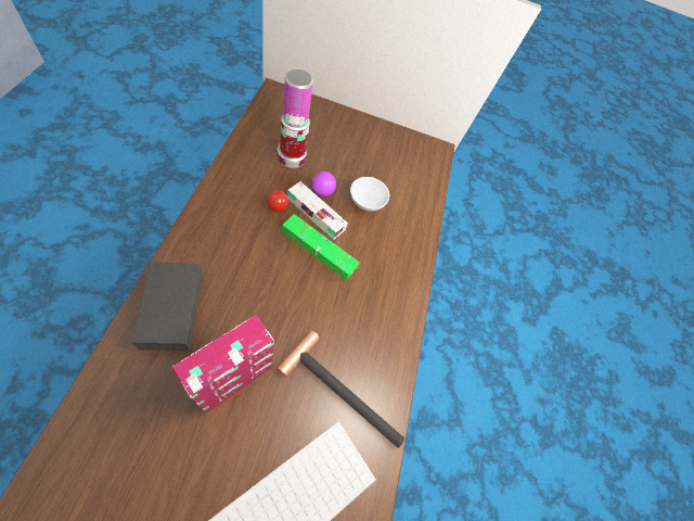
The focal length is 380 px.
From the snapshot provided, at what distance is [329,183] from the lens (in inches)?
39.83

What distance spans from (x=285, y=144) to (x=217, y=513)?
84.1cm

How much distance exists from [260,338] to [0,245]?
4.781ft

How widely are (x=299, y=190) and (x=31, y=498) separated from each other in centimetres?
80.8

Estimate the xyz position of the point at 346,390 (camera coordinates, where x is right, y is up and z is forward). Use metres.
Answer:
(-0.001, -0.275, 0.800)

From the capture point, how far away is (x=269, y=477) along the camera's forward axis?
0.708 metres

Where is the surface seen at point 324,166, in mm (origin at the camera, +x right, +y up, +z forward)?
(-66, 278, 1115)

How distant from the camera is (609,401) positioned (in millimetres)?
1643

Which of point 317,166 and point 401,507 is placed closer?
point 317,166

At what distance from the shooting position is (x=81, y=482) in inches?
26.06

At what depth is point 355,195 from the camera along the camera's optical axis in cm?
107.2

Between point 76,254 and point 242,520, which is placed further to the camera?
point 76,254

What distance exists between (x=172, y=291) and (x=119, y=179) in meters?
1.185

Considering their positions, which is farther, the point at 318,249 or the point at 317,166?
the point at 317,166

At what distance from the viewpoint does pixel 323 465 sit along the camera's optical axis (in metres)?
0.732

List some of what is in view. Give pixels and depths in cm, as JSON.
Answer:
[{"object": "box", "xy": [227, 364], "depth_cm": 60.4}, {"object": "bowl", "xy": [369, 193], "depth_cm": 109.4}, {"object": "ball", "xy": [277, 201], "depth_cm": 96.2}]

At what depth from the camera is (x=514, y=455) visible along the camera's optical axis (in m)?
1.455

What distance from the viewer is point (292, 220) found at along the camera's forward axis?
3.161 feet
